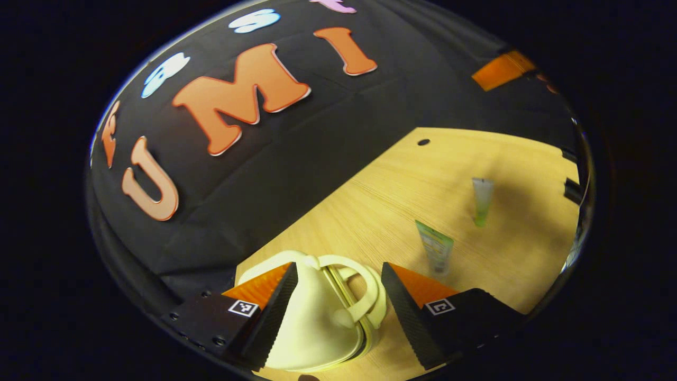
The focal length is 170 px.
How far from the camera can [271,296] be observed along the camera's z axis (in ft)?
0.28

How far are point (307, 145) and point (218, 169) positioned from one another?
1.094 ft

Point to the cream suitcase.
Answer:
(317, 328)

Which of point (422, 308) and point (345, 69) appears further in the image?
point (345, 69)

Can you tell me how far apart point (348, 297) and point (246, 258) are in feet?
2.08

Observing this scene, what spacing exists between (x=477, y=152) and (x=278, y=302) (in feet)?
1.81

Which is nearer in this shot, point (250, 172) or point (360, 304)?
point (360, 304)

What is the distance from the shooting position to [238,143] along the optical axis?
46.6cm

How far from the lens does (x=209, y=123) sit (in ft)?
1.27

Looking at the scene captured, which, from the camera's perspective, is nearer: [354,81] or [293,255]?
[293,255]

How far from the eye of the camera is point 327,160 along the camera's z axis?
2.080 feet

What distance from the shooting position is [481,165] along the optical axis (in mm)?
308

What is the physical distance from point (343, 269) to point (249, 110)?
1.870 feet

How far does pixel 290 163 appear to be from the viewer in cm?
57.7

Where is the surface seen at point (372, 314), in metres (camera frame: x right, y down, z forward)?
(0.053, 0.213, 0.197)

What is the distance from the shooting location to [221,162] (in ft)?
1.53

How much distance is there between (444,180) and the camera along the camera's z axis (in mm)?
363

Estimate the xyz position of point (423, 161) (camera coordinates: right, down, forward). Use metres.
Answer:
(0.268, -0.114, 0.475)
